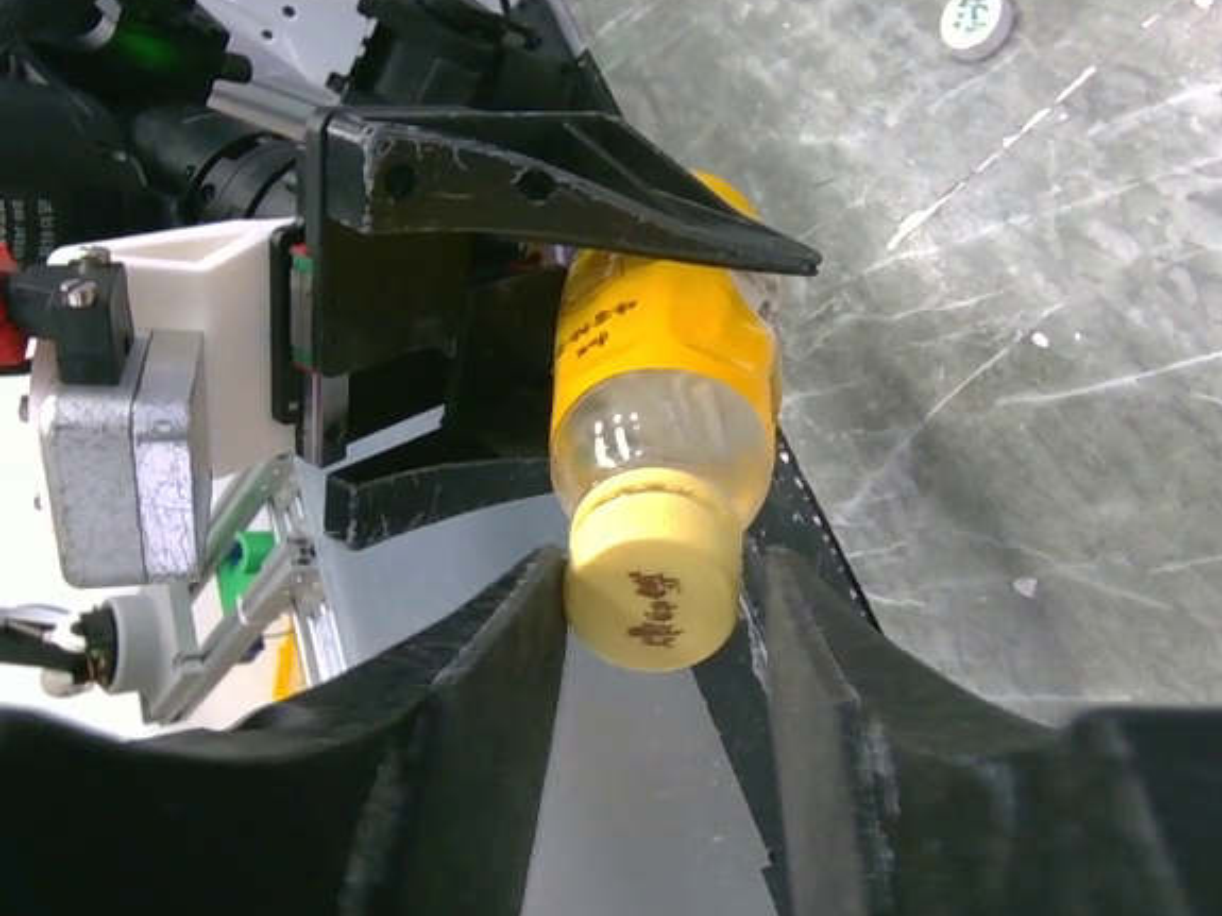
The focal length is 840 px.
Q: Suppose the bottle at (x=668, y=347) and the white cap at (x=974, y=22) were aligned directly in front of the lens, one behind the other. Which would be hidden, the white cap at (x=974, y=22) or the bottle at (x=668, y=347)?
A: The white cap
Q: Put a dot at the midpoint of the white cap at (x=974, y=22) and the bottle at (x=668, y=347): is the white cap at (x=974, y=22) to the dot's left or right?
A: Right
Q: If I want a cropped picture showing the bottle at (x=668, y=347) without the white cap at (x=974, y=22), should I cut from the right or left side?
A: Right
Q: Would it be accurate to say the white cap at (x=974, y=22) is farther from the camera than the bottle at (x=668, y=347)?
A: Yes
